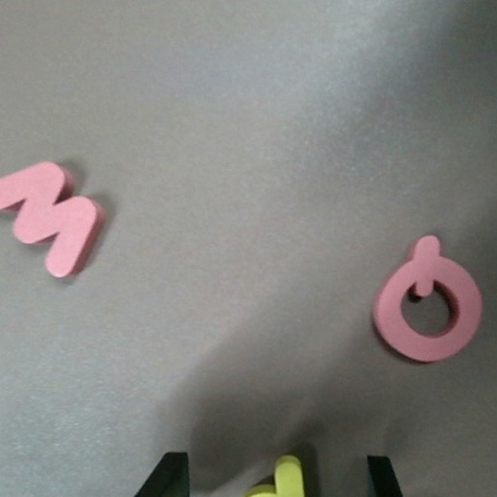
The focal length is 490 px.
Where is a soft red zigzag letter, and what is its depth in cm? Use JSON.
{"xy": [34, 189], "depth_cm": 14.7}
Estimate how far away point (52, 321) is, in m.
0.157
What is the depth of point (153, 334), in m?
0.158
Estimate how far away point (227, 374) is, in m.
0.159
